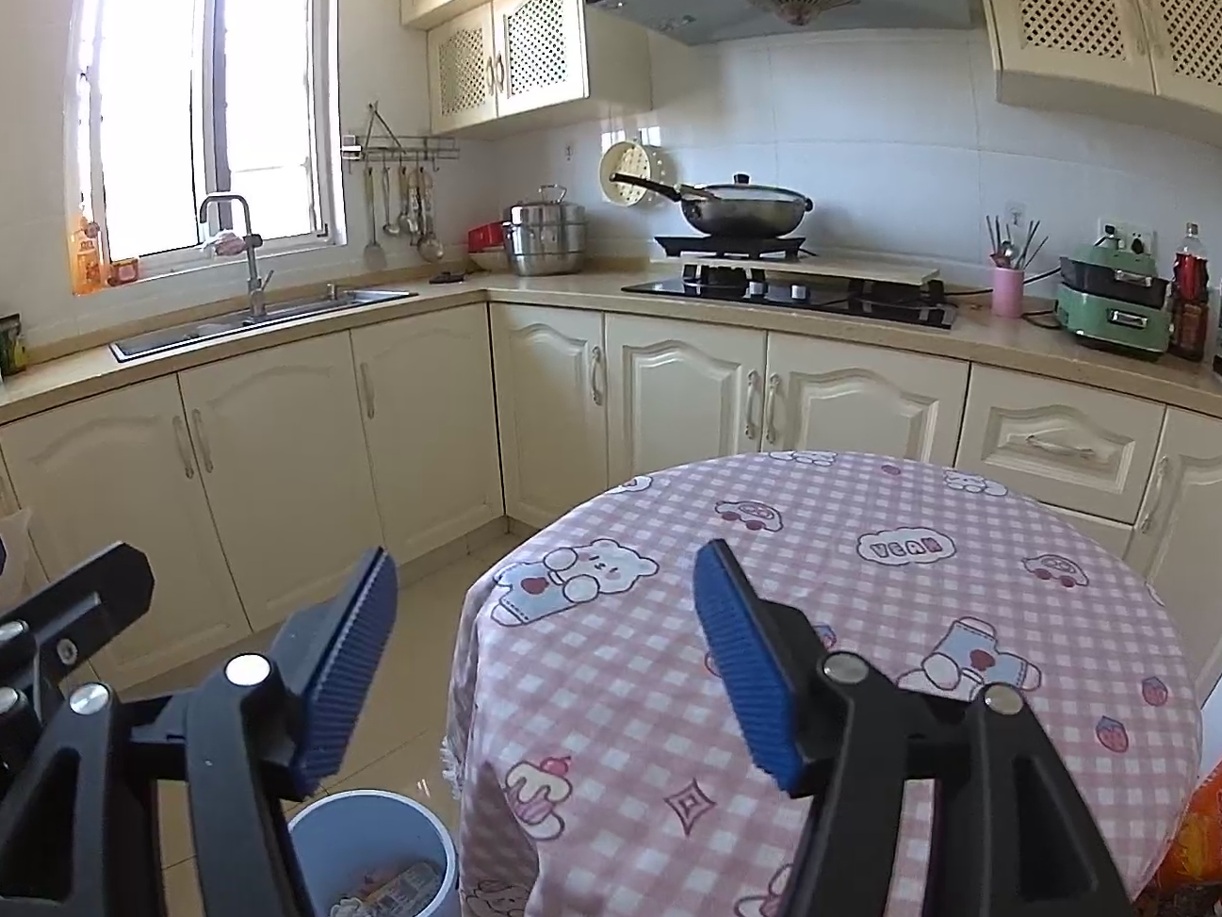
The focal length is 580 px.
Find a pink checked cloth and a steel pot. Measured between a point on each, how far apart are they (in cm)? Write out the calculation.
Pink checked cloth: at (623, 838), depth ≈ 21.0 cm
Steel pot: at (545, 234), depth ≈ 178.2 cm
Gap in the image plane ≈ 74.6 cm
Depth gap = 178.2 - 21.0 = 157.2 cm
Total distance = sqrt(gap in the image plane^2 + depth gap^2) = sqrt(74.6^2 + 157.2^2) = 174.0 cm
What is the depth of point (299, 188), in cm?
180.2
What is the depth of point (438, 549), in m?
1.616
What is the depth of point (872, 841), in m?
0.044
